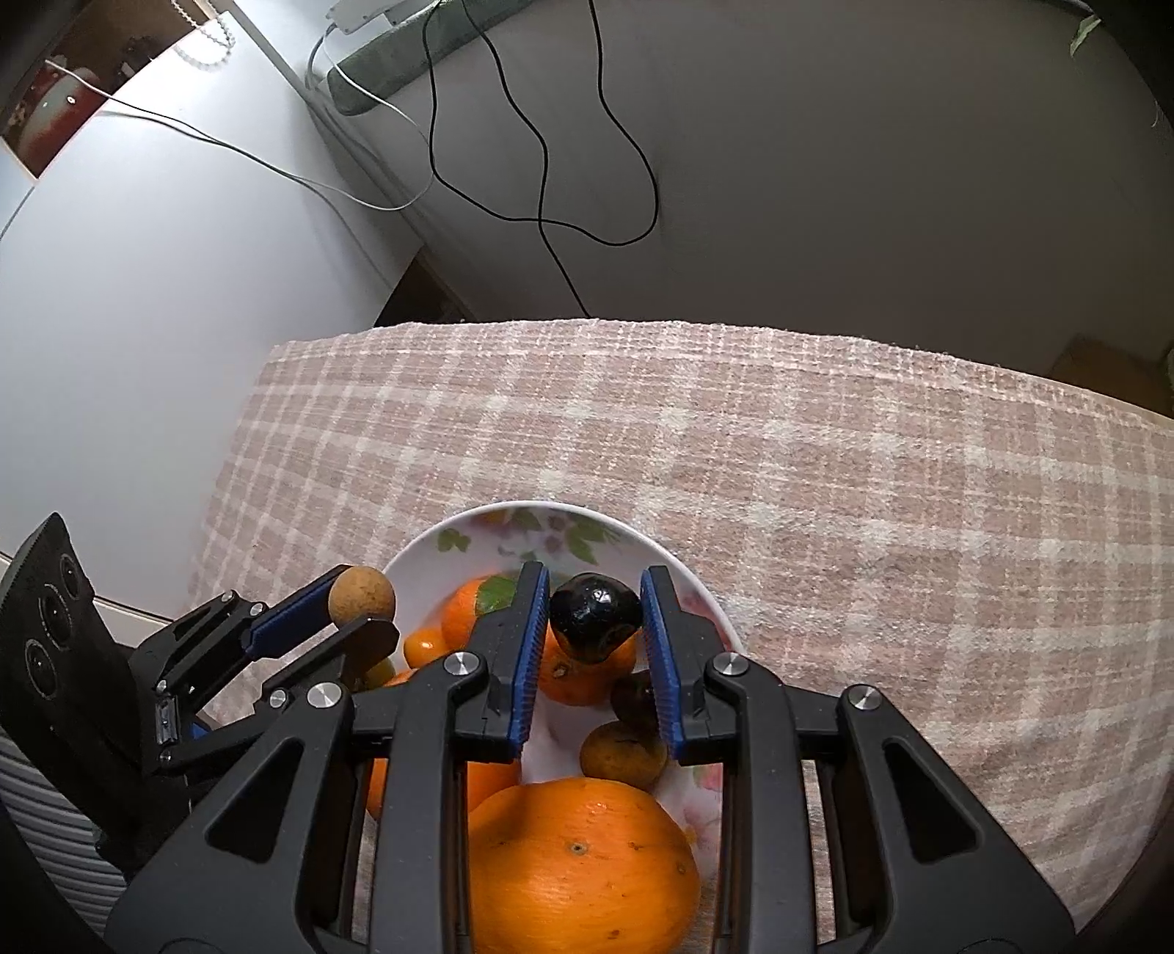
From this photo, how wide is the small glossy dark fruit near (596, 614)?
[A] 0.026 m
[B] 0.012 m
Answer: A
